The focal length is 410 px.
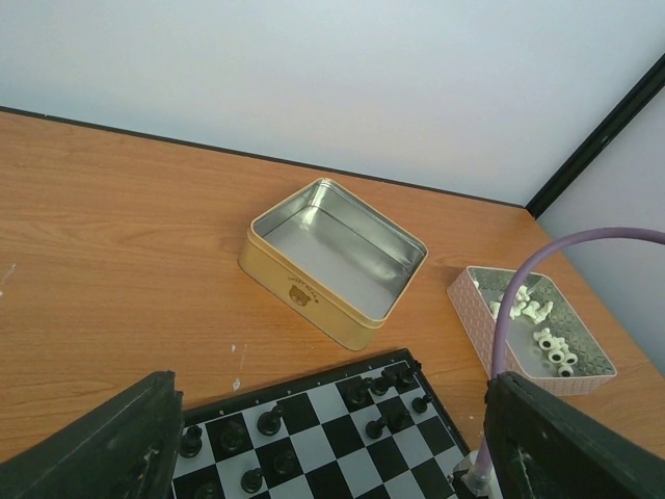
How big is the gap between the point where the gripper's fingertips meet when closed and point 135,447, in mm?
43

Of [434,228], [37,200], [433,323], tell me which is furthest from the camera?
[434,228]

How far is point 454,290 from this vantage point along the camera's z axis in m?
0.572

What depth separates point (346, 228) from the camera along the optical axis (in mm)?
593

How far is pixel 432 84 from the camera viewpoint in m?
0.668

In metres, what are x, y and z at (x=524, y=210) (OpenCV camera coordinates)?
(0.434, -0.089, 0.900)

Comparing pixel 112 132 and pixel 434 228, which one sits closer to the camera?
pixel 112 132

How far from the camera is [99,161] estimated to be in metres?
0.510

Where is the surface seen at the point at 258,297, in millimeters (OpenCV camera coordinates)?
(-79, 52, 453)

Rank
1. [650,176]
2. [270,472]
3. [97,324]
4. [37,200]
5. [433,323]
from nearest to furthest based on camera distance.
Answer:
[270,472] → [97,324] → [37,200] → [433,323] → [650,176]

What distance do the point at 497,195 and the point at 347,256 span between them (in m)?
0.520

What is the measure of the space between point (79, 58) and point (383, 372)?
1.772ft

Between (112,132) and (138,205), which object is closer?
(138,205)

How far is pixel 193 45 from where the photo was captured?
1.775 ft

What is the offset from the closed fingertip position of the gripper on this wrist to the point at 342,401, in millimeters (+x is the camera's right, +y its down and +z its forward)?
(11, 107, 286)

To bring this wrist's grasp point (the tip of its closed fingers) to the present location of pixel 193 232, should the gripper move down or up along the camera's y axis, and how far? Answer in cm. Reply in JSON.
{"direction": "up", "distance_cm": 5.7}

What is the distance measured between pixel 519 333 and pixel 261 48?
21.40 inches

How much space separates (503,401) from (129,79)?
0.623 metres

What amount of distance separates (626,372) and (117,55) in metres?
0.859

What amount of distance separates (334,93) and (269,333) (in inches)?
15.87

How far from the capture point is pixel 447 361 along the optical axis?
49.1 cm

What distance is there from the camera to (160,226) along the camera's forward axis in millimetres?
473

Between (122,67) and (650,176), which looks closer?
(122,67)

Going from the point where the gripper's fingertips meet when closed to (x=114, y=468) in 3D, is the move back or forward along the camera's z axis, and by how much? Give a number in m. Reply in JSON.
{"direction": "back", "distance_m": 0.027}

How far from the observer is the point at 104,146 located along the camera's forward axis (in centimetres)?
53.4

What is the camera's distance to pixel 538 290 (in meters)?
0.631

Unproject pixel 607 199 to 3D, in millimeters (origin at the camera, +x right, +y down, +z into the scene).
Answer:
(570, -106, 824)
